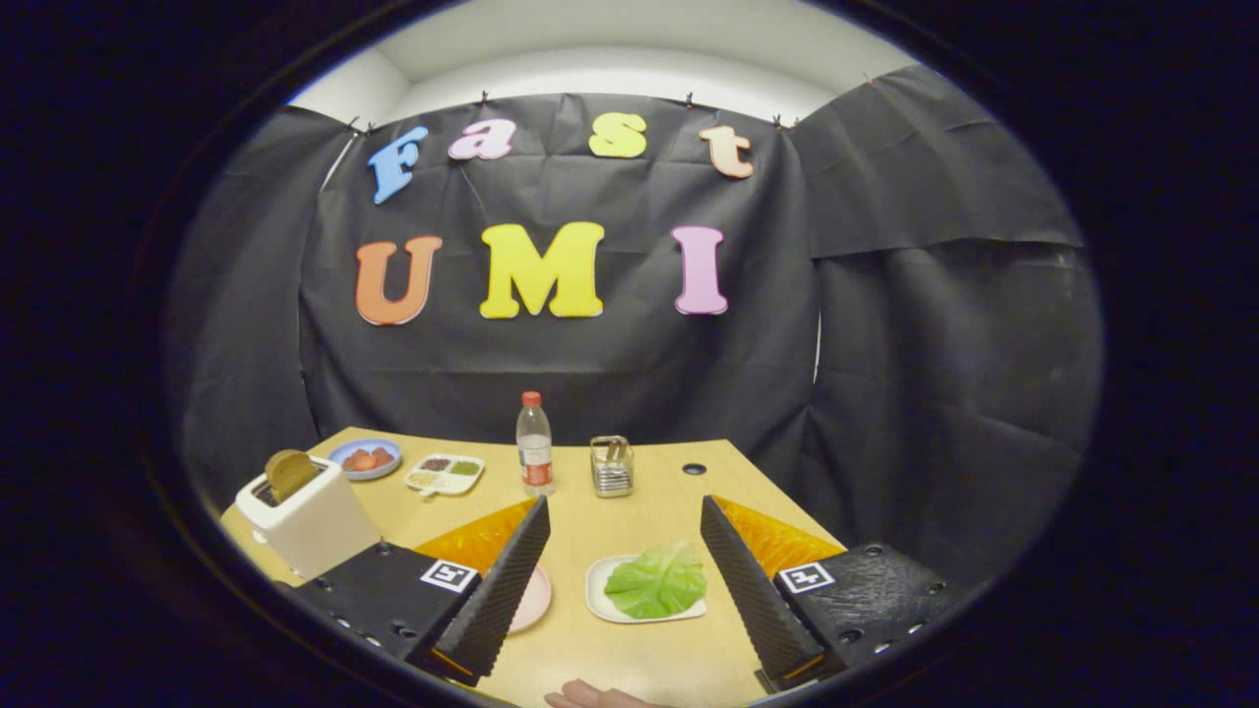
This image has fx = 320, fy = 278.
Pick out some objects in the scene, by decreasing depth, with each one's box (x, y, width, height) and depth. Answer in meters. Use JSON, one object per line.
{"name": "yellow letter", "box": [480, 222, 124, 97], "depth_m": 0.861}
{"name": "orange letter", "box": [699, 126, 54, 53], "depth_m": 0.833}
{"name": "yellow letter", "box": [589, 112, 58, 46], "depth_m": 0.800}
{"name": "plastic bottle", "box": [516, 391, 39, 106], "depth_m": 0.510}
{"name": "white divided tray", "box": [404, 454, 81, 43], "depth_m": 0.489}

